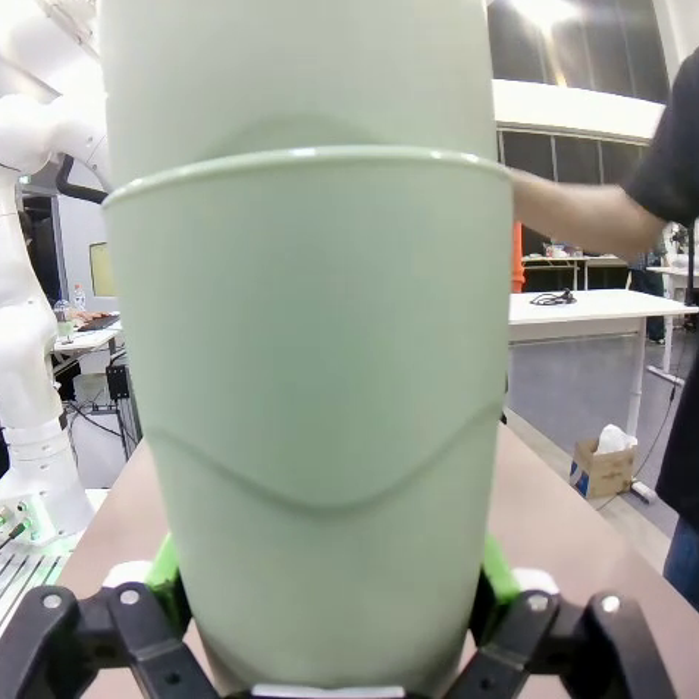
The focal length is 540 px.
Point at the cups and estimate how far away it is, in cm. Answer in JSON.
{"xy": [312, 363], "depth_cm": 6.9}
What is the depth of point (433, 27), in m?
0.06
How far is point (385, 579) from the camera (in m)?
0.08
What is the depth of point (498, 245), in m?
0.07
